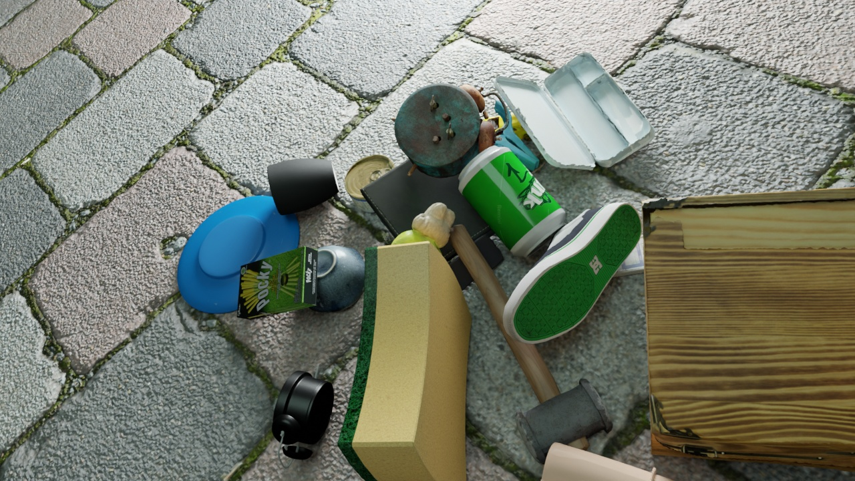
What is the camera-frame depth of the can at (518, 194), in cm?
81.5
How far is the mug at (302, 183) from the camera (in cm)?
100.4
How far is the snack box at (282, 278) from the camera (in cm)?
88.6
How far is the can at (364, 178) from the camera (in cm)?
96.8
